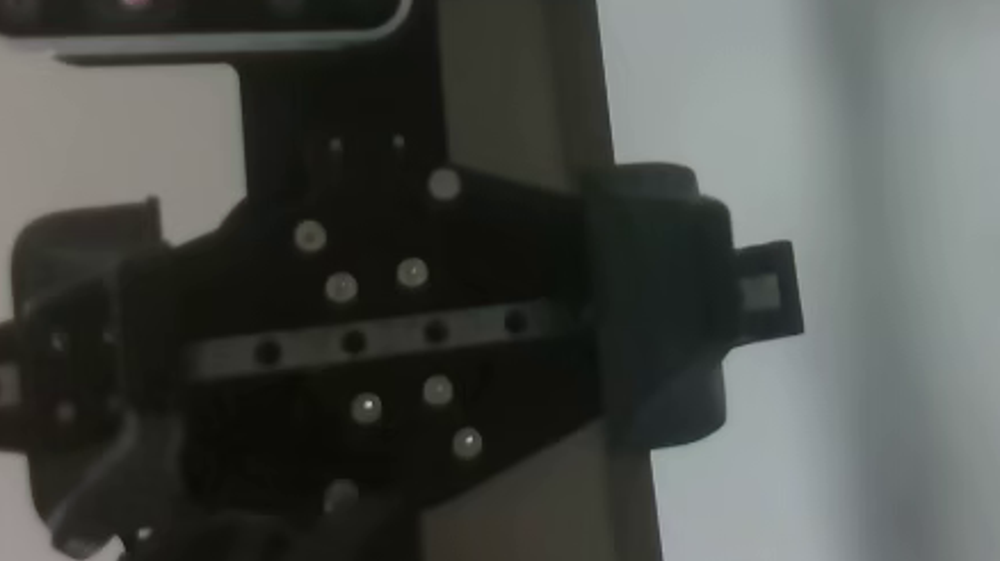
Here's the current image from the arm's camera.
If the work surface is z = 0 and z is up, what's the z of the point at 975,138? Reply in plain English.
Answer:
Measured up from the work surface, the point at 975,138 is at 0.0 inches.
